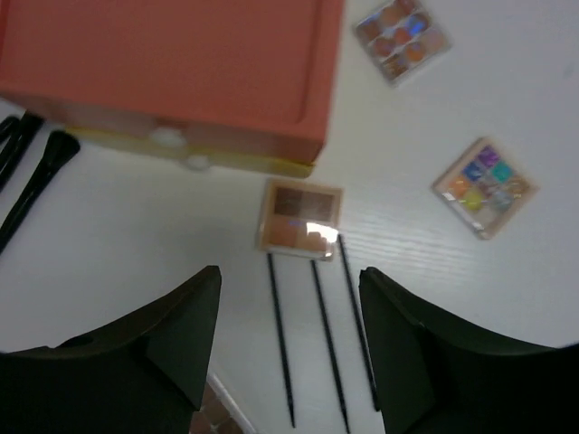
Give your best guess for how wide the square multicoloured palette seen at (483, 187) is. roughly 7.2 cm
